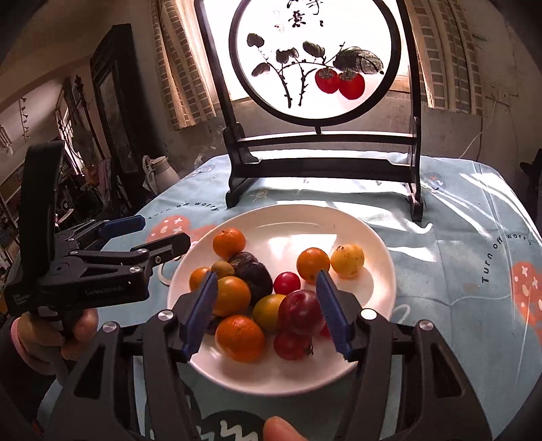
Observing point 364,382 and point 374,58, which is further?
point 374,58

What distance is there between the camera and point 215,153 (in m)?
1.052

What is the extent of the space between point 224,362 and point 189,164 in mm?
1381

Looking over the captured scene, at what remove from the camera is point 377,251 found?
0.209m

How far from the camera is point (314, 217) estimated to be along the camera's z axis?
0.293 meters

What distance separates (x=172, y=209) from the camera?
43.2cm

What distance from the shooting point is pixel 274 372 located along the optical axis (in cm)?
15.0

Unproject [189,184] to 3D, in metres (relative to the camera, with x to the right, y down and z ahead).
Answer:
(-0.214, -0.099, 0.528)

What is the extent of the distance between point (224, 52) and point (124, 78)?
0.785 meters

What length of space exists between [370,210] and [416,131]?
0.488ft

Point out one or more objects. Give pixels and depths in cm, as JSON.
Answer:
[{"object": "white plate", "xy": [372, 285], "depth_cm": 19.5}, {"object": "round painted screen", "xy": [318, 58], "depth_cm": 23.8}, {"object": "mandarin", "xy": [229, 243], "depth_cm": 26.5}, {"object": "dark red plum", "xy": [300, 311], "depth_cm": 14.3}, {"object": "small red tomato", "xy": [287, 282], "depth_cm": 20.8}, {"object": "white jug", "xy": [159, 173], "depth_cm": 90.3}]

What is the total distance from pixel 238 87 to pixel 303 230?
950 mm

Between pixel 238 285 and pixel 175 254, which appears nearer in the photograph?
pixel 175 254

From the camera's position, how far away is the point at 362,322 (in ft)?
0.233

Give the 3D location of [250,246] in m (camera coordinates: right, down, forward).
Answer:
(-0.026, 0.036, 0.296)

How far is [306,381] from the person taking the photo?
4.91 inches

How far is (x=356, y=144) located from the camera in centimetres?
86.0

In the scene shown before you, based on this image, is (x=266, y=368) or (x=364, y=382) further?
(x=266, y=368)
